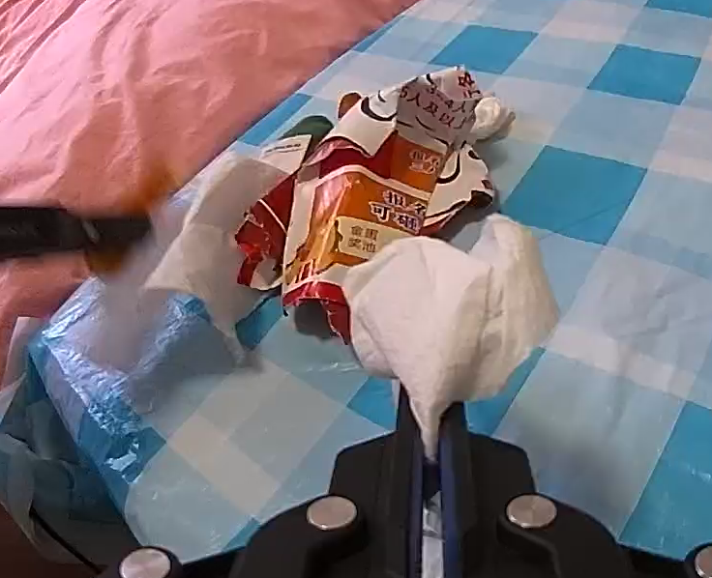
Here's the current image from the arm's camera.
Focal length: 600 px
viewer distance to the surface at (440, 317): 122 mm
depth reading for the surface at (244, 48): 420 mm
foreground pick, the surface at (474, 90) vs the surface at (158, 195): the surface at (474, 90)
